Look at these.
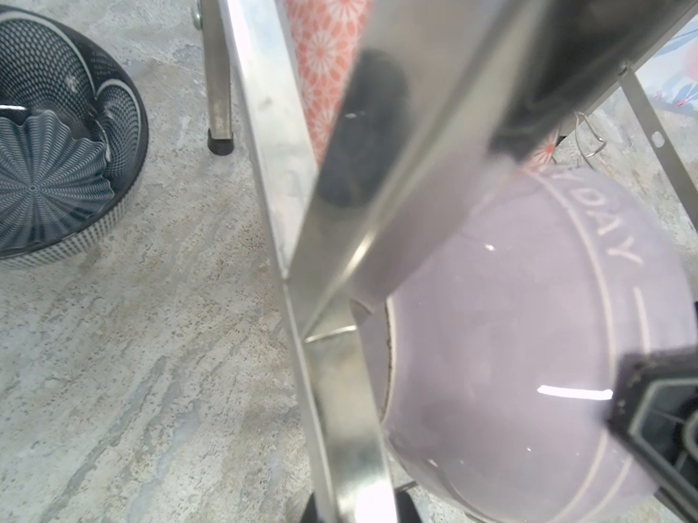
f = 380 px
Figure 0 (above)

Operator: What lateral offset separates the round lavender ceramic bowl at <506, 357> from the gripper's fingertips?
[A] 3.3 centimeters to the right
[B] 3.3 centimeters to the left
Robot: [A]
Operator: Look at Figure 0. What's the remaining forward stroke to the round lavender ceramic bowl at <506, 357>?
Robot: 0.9 centimeters
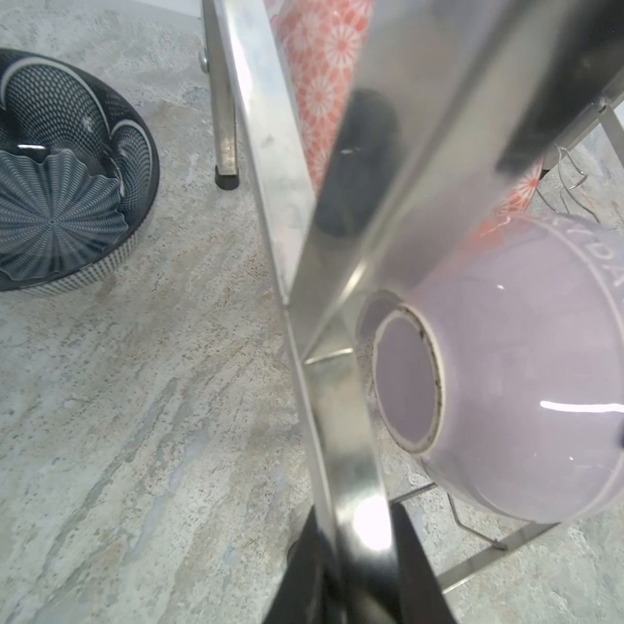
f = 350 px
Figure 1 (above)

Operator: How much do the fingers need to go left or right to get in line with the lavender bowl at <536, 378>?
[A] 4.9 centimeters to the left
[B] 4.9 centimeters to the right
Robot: [B]
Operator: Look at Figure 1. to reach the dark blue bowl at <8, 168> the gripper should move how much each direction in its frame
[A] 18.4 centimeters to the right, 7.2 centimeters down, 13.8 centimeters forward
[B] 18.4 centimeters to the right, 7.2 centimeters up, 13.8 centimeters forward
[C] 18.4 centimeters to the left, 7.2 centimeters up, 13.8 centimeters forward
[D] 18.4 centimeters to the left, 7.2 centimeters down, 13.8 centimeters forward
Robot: [C]
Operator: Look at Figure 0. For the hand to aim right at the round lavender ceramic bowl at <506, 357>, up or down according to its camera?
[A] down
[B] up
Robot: [B]
